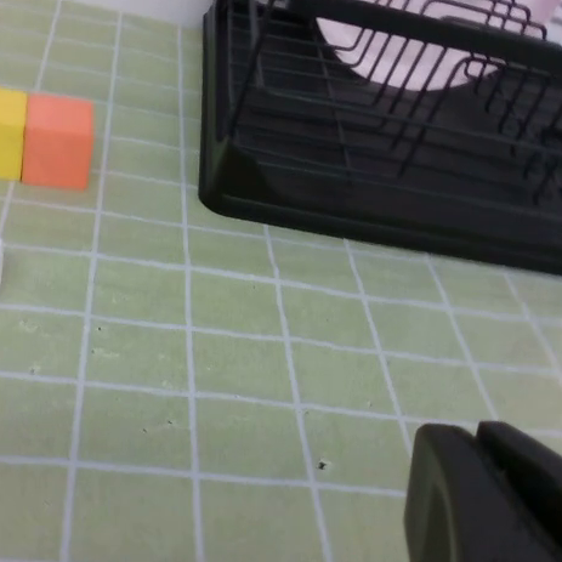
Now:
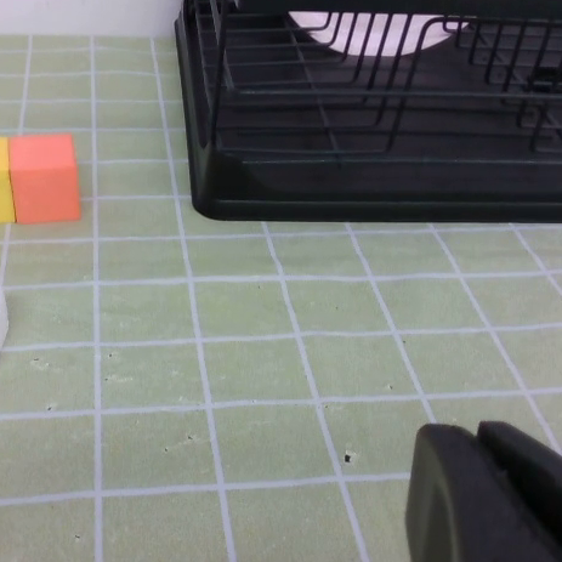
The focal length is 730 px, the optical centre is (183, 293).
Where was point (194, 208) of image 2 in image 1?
[200, 199]
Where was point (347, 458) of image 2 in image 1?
[322, 465]
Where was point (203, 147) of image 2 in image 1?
[219, 141]
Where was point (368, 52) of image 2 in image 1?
[392, 82]
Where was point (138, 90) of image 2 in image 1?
[159, 74]
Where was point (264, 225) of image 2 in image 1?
[265, 228]
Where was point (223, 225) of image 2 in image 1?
[226, 221]
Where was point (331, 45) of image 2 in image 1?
[355, 68]
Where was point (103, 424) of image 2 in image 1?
[85, 395]
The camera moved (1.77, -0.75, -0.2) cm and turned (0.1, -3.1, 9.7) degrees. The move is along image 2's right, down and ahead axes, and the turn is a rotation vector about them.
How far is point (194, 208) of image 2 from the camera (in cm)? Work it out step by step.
In image 1: (200, 199)
Lens distortion: small
With the camera's turn undone = (200, 199) rotated by (-0.1, 3.1, -9.7) degrees = (223, 195)
Shift in x = 223 − 194 = 29 px
Pixels from centre = 223 − 183 = 40 px
Depth = (focal length × move right − pixels from centre × move ahead) / shift = (730 × 1.77 − 40 × (-0.2)) / 29 = (1292.1 − (-8)) / 29 = 1300.1 / 29 = 44.8 cm
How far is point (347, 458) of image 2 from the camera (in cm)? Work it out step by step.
In image 1: (322, 465)
Lens distortion: small
With the camera's turn undone = (322, 465) rotated by (-0.1, 3.1, -9.7) degrees = (391, 439)
Shift in x = 391 − 347 = 44 px
Pixels from centre = 391 − 183 = 208 px
Depth = (focal length × move right − pixels from centre × move ahead) / shift = (730 × 1.77 − 208 × (-0.2)) / 44 = (1292.1 − (-41.6)) / 44 = 1333.7 / 44 = 30.3 cm
